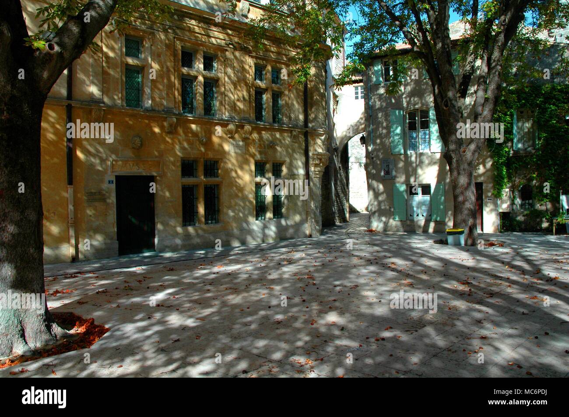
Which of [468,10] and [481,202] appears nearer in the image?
[468,10]

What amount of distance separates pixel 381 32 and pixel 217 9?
6.22 metres

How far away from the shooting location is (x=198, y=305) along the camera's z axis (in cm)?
761

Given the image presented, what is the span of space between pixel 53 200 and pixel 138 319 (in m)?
7.12

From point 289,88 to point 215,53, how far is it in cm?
367

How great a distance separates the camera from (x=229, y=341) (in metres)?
5.71

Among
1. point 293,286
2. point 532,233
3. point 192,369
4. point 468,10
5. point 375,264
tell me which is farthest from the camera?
point 532,233

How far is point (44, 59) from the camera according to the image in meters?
5.36

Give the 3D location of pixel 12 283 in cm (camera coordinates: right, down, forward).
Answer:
(-321, 89, 520)

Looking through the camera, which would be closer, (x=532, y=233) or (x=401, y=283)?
(x=401, y=283)

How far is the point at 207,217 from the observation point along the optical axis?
16.0 metres

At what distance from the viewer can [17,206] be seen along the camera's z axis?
524 centimetres

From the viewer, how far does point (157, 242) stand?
14281mm

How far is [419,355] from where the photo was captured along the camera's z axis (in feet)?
16.6

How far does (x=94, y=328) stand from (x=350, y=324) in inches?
143

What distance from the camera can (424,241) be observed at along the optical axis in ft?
57.3

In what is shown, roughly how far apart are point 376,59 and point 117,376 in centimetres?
2127

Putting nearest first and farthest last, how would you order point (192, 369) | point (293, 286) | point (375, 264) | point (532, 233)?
1. point (192, 369)
2. point (293, 286)
3. point (375, 264)
4. point (532, 233)

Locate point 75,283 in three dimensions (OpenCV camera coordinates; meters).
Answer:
(-4.55, 1.64, 9.55)

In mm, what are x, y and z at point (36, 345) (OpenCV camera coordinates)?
(-2979, 1652, 5297)

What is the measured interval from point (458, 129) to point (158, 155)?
33.5 ft

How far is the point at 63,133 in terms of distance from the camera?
12.4 metres

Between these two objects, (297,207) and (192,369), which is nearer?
(192,369)
